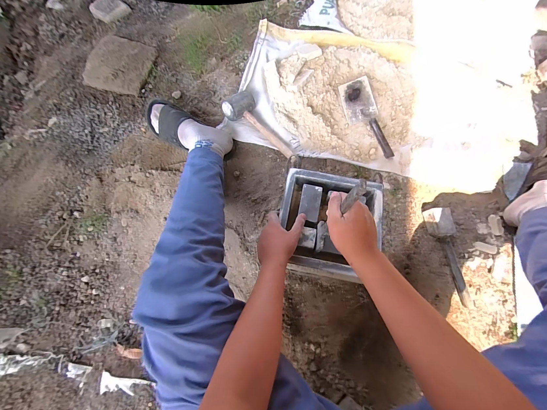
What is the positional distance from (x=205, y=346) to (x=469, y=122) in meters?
0.996

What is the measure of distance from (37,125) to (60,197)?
1.179 feet

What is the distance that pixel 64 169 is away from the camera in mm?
746

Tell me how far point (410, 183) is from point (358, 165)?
0.554 ft

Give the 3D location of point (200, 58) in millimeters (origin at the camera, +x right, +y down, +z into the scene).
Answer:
(-266, -535, 903)

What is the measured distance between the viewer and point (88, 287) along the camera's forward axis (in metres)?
0.662

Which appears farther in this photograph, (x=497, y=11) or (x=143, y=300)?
(x=497, y=11)

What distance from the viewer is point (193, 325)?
0.371 meters

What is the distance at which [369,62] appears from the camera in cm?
86.9

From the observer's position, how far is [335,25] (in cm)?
93.1

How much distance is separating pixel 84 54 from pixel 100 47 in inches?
5.82

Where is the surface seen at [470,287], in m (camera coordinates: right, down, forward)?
(0.527, 0.219, 0.660)

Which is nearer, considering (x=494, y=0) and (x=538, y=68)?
(x=538, y=68)

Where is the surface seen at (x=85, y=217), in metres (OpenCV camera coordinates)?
(-0.547, 0.036, 0.720)

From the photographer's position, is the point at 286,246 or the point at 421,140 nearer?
the point at 286,246

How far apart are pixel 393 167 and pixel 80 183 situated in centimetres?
95.1

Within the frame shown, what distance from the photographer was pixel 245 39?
94.6 cm

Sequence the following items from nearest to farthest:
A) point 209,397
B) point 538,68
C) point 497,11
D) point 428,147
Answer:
point 209,397, point 428,147, point 538,68, point 497,11

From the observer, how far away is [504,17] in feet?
3.232

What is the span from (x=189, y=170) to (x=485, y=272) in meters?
0.837

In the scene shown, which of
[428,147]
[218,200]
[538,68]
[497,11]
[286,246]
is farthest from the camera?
[497,11]

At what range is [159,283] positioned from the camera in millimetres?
389

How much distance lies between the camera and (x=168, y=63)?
88.7 cm
